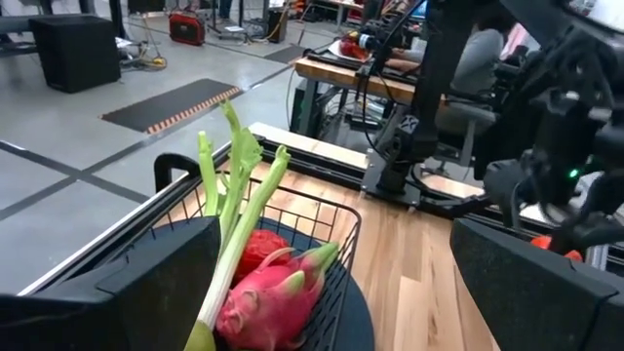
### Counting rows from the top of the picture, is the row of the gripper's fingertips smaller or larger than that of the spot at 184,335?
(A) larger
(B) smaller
B

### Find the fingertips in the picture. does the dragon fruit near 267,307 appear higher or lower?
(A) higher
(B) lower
B

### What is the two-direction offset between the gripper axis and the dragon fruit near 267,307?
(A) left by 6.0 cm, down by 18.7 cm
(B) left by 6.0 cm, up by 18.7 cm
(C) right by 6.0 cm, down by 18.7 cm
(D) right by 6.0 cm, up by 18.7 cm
A

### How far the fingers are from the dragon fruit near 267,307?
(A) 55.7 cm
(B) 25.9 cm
B

